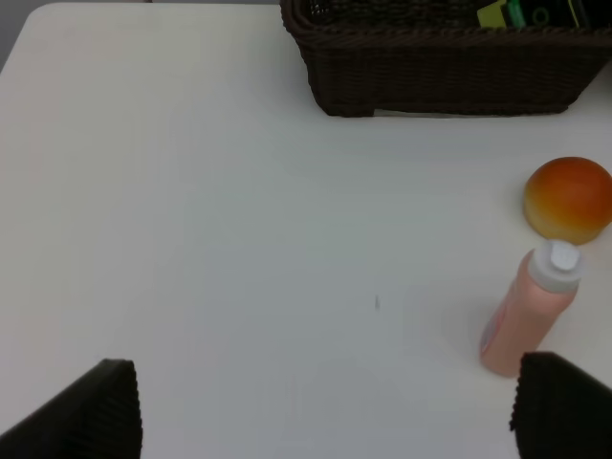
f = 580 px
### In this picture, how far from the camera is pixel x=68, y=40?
0.619 m from the camera.

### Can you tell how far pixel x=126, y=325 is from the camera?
The depth is 0.408 m.

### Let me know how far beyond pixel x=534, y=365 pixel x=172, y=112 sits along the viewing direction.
I'd say 0.443 m.

